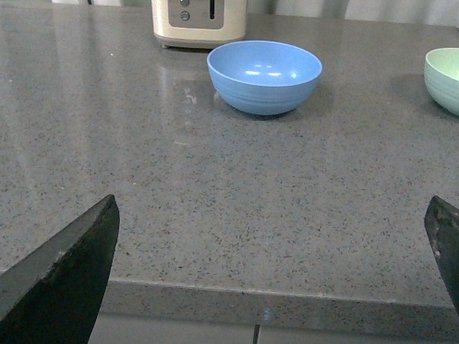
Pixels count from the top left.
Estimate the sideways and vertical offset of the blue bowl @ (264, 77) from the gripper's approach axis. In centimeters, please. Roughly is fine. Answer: Right 3 cm, down 11 cm.
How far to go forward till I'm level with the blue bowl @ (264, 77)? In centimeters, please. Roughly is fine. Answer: ~39 cm.
